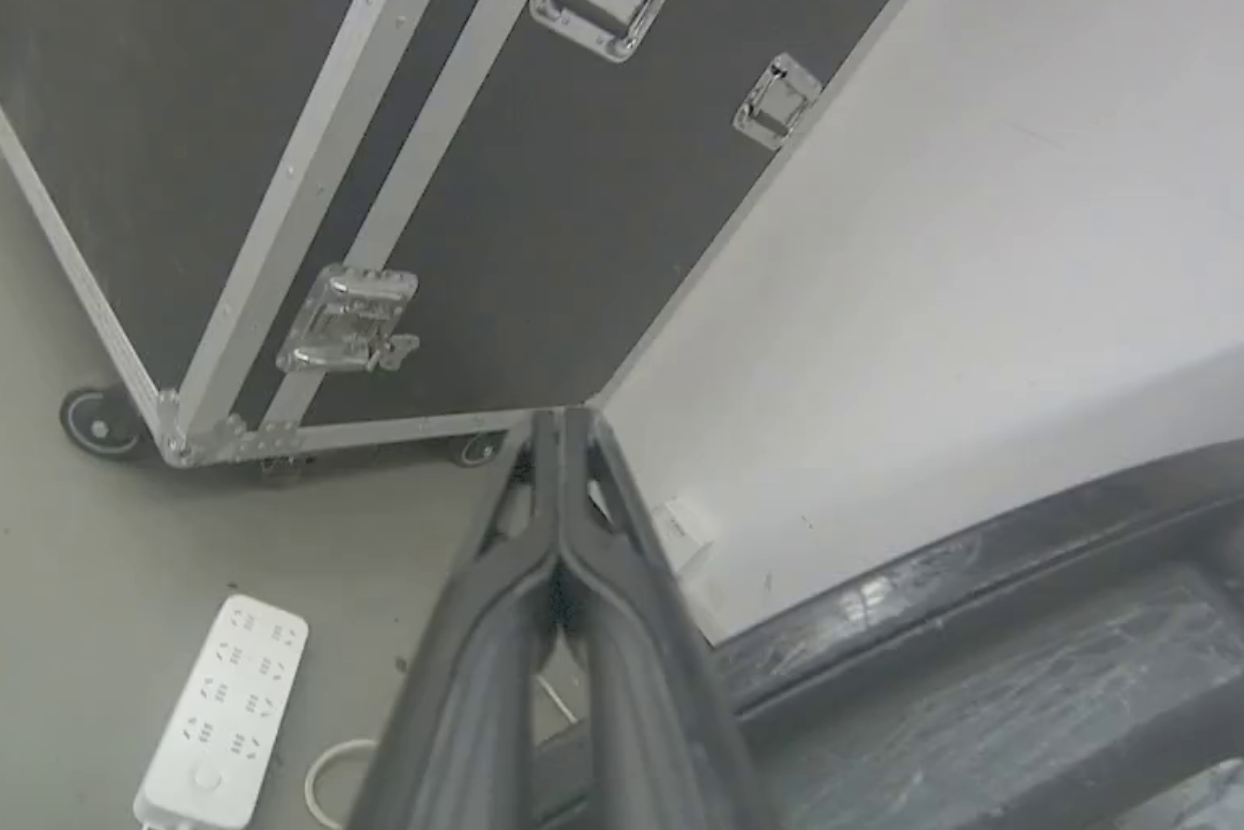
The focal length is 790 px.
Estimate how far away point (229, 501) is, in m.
1.028
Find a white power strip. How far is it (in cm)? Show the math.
Location: (220, 717)
Edge pixels: (149, 766), (257, 803)
Size in the image = √((257 - 149)² + (803 - 766)²) = 114 px
True size ≈ 10.0 cm
Depth = focal length × true size / size in the image = 790 × 10.0 / 114 = 69.3 cm
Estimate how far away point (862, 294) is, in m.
1.035
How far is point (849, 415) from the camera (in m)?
1.081
